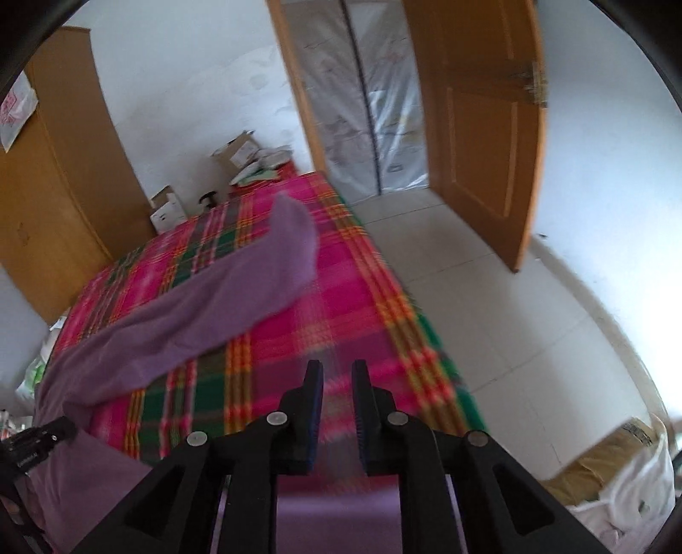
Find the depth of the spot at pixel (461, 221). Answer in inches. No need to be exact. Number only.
58
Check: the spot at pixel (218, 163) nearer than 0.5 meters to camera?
no
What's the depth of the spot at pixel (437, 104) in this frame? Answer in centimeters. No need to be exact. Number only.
118
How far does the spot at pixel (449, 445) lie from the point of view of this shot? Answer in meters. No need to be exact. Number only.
0.07
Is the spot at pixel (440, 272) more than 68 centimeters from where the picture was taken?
yes
